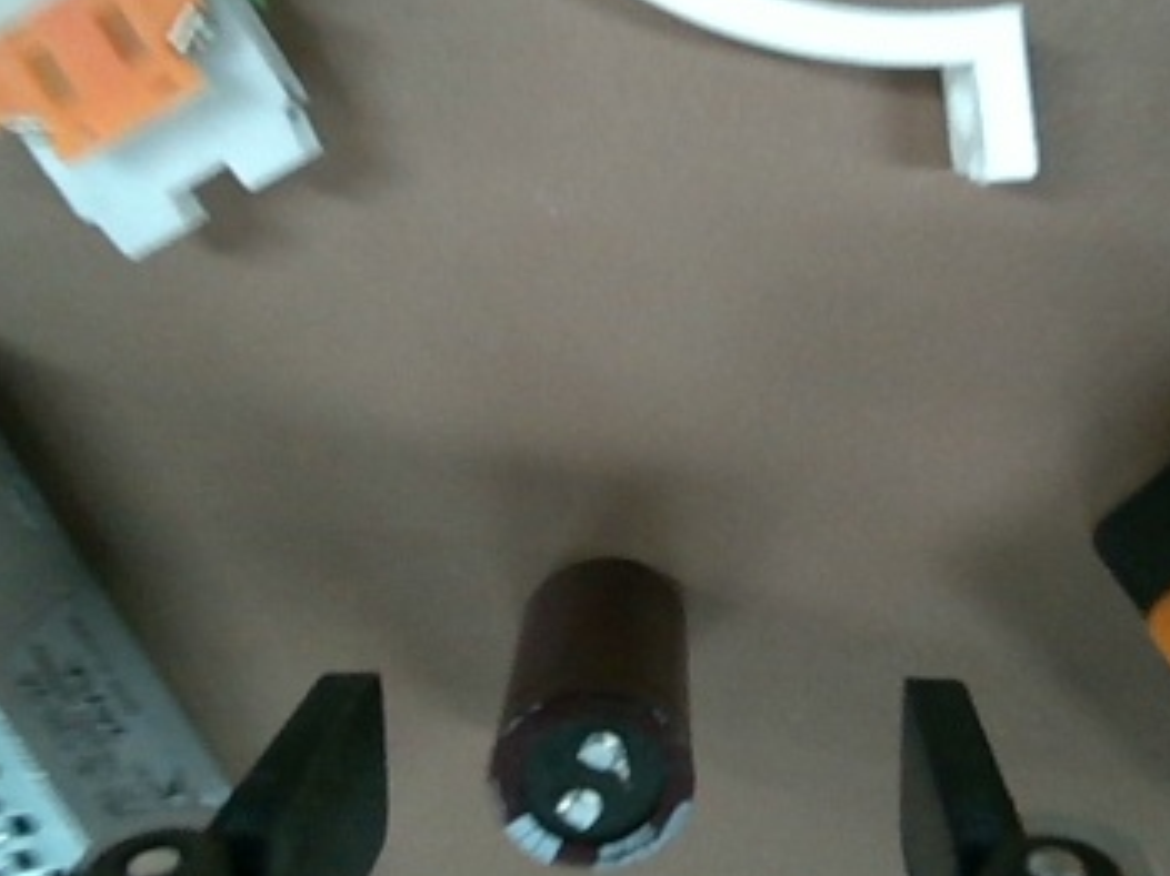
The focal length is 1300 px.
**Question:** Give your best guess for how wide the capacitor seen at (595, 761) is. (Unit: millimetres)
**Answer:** 26 mm.

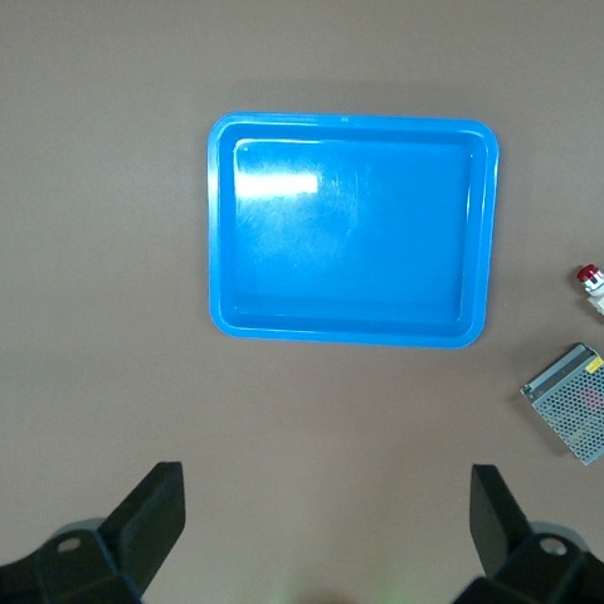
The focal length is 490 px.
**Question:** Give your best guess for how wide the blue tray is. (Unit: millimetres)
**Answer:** 333 mm.

